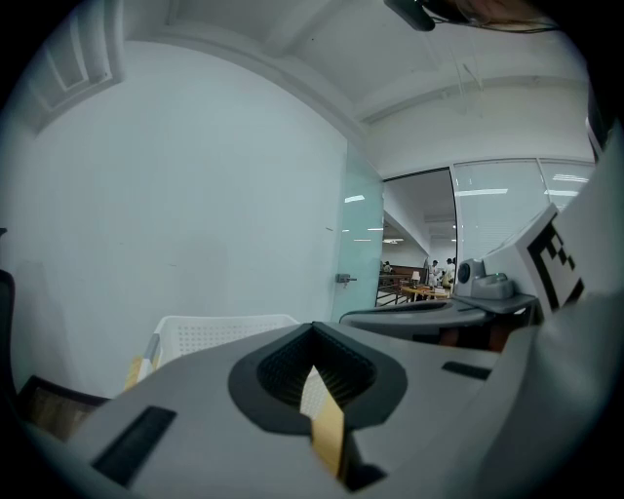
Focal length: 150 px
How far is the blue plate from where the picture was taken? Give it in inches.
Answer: Not in frame
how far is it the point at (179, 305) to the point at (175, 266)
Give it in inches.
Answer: 7.8 inches
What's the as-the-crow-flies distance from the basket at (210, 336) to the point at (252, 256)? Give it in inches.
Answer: 21.7 inches
